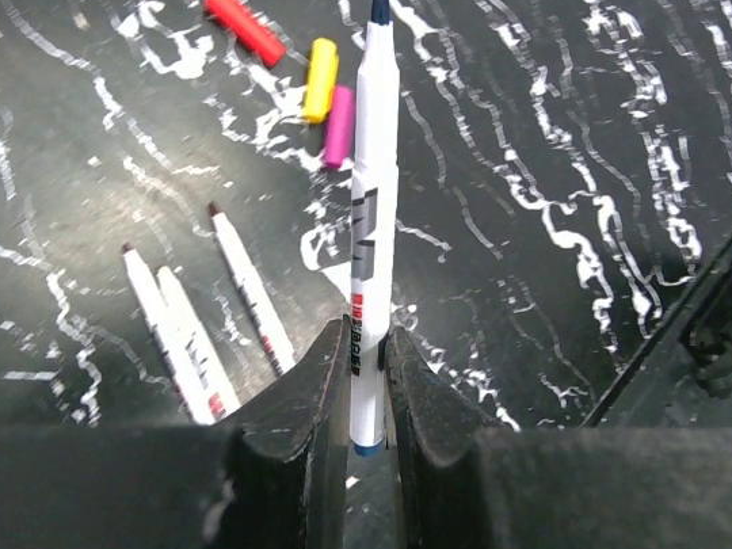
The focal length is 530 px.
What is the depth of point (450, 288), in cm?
31.4
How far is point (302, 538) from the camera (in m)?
0.062
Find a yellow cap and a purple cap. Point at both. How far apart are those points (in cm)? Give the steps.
Yellow cap: pixel (324, 52), depth ≈ 27.4 cm
Purple cap: pixel (339, 124), depth ≈ 27.7 cm
Offset in the image plane ≈ 3.7 cm
Depth offset = 27.7 − 27.4 = 0.3 cm
Total distance = √(offset in the image plane² + depth offset²) = √(3.7² + 0.3²) = 3.7 cm
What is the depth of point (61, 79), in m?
0.229
